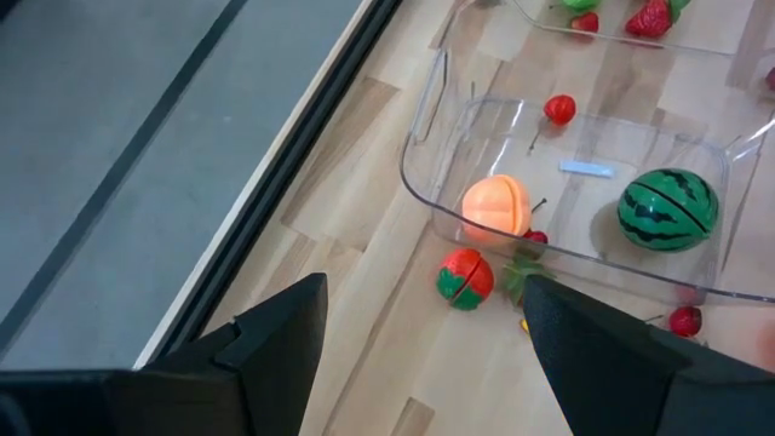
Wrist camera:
> If you read the image row by row starting at the bottom edge, which of the strawberry at [585, 23] or the watermelon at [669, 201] comes up first?
Options: the strawberry | the watermelon
the watermelon
> Compared with the left side of the image, does the right side show more or less of the red berry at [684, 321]?
Options: more | less
more
> Which edge of the image, left or right, is the gripper closer to than the red berry is?
Options: right | left
left
> With columns numbered from the right edge, is the column shift that would bring the strawberry at [585, 23] to the centre negative or positive?
Options: negative | positive
positive
